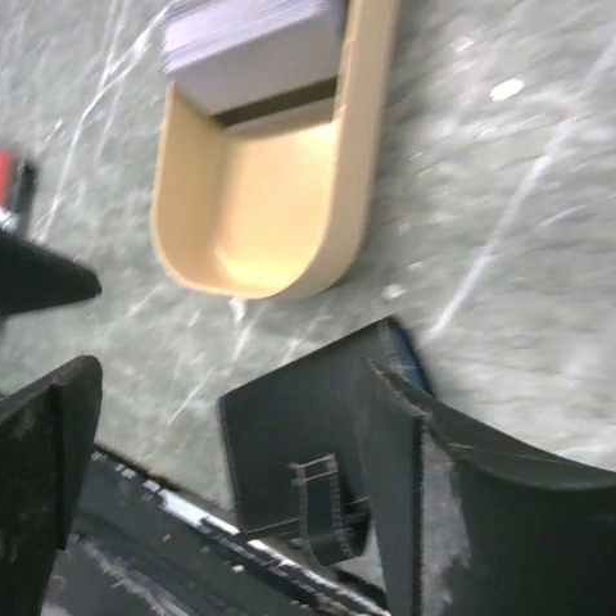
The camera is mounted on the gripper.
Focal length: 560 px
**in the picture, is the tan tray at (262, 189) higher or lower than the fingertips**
higher

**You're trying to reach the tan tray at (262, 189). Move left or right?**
right

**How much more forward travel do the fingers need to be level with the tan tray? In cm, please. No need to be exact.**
15

